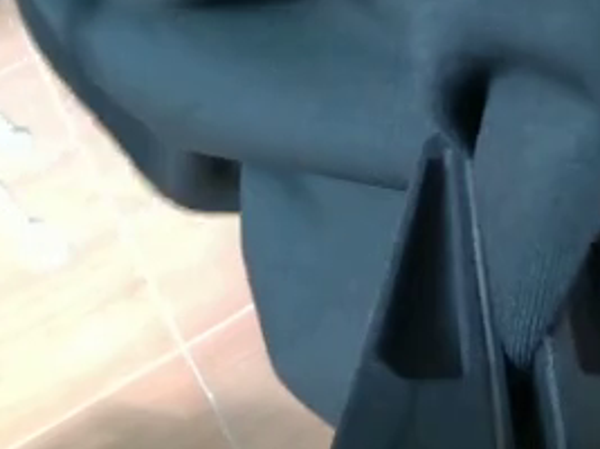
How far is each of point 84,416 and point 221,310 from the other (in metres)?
0.259

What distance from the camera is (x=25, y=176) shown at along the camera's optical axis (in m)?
1.491

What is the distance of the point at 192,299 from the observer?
131.0cm

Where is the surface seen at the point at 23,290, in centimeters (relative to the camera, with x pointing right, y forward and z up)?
(-46.3, 134.8, -11.1)

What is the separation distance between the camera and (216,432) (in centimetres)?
118.0

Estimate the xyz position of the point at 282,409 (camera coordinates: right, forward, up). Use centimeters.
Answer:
(-2.3, 118.0, -29.1)

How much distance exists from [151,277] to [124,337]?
0.381ft

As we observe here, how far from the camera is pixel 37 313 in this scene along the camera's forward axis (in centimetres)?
131.9

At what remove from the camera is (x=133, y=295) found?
52.14 inches

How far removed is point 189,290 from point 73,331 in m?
0.195

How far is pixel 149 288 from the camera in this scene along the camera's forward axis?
4.352 feet

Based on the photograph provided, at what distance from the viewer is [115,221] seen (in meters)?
1.409

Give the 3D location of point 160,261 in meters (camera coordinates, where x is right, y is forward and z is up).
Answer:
(-0.239, 1.355, -0.064)

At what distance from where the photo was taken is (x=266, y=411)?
1188 millimetres

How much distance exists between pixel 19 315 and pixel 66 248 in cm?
13.9

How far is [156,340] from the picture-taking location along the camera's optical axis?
127.4cm
